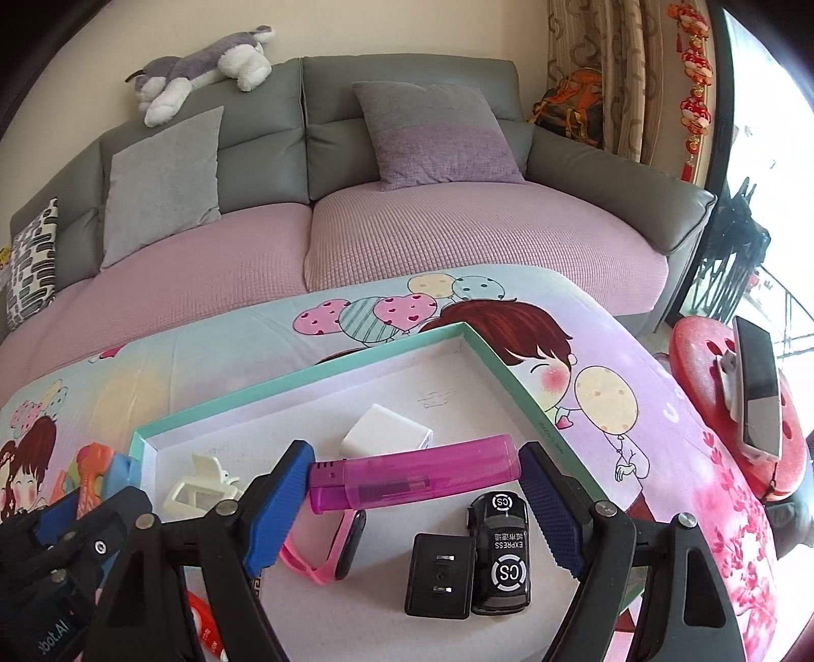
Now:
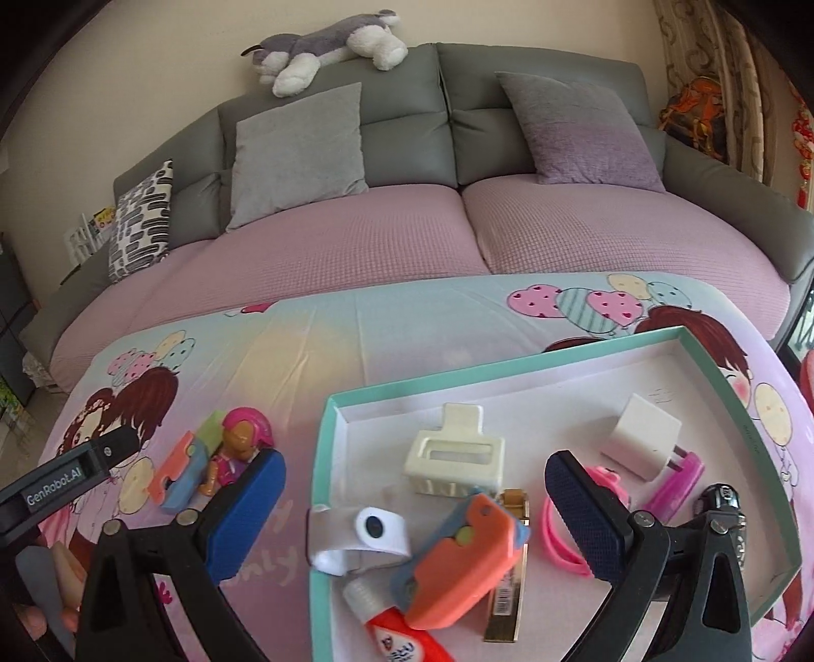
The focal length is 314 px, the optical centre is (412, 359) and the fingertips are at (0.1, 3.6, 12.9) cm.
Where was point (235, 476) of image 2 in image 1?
[90, 503]
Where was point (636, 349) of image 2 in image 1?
[406, 353]
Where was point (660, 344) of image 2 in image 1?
[438, 344]
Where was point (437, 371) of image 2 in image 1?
[209, 399]
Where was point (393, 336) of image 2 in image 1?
[195, 369]
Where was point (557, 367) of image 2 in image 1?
[314, 383]
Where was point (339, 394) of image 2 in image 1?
[141, 428]
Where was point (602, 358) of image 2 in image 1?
[365, 368]
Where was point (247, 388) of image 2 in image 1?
[99, 428]
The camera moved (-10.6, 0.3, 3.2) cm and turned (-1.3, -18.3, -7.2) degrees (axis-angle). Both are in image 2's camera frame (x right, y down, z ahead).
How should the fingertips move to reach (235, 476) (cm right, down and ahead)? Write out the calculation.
Match in image 1: (90, 503)
Lens distortion: too large to triangulate
Depth by eye ≈ 17.3 cm
Right of the camera ≈ -11.7 cm
Down from the camera ≈ 7.7 cm
From the fingertips = (right, down, depth) − fingertips = (-11.7, 7.7, 17.3) − (0.1, 3.6, 12.9) = (-11.8, 4.1, 4.4) cm
Between the fingers? no
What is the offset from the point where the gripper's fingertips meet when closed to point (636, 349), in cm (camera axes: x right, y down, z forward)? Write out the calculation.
Match in image 1: (406, 353)
Lens distortion: too large to triangulate
Depth by eye ≈ 19.9 cm
Right of the camera ≈ 17.4 cm
Down from the camera ≈ -0.8 cm
From the fingertips = (right, down, depth) − fingertips = (17.4, -0.8, 19.9) − (0.1, 3.6, 12.9) = (17.3, -4.4, 7.0) cm
Between the fingers? no
